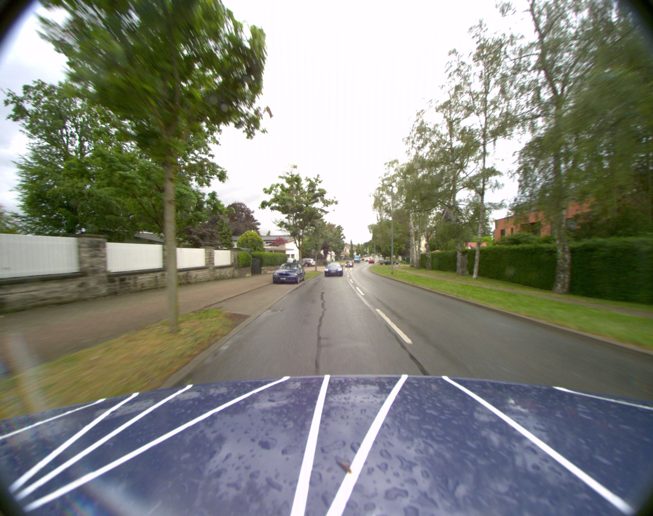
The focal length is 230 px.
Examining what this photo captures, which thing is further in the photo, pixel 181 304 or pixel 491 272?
pixel 491 272

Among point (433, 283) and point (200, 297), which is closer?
point (200, 297)

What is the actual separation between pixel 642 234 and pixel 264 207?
22880 mm

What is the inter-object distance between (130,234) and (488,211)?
3273 cm

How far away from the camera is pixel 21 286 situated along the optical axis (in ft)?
18.2

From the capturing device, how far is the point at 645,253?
9.32 metres

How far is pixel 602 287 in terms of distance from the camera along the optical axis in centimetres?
1104

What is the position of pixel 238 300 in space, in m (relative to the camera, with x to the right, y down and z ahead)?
(-3.65, 1.64, 9.38)

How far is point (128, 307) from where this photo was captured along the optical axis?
712 centimetres

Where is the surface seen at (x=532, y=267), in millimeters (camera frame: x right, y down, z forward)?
(13250, 448, 14846)

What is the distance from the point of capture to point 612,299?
10665 millimetres

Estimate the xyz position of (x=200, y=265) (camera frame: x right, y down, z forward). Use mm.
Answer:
(-7481, 306, 13449)

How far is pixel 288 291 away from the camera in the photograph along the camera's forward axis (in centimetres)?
1207

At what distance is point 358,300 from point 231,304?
4.87 meters

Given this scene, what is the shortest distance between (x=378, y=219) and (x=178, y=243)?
32085 mm

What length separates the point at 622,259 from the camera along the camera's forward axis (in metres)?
10.1

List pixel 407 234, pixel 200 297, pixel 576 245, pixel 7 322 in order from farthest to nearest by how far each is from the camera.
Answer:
1. pixel 407 234
2. pixel 576 245
3. pixel 200 297
4. pixel 7 322

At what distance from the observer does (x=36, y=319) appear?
558 cm

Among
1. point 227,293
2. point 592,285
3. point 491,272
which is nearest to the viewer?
point 227,293

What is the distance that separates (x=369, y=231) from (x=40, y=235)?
3989 cm

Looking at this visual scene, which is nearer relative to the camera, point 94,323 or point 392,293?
point 94,323

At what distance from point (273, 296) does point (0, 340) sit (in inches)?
282

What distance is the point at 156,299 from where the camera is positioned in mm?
8462
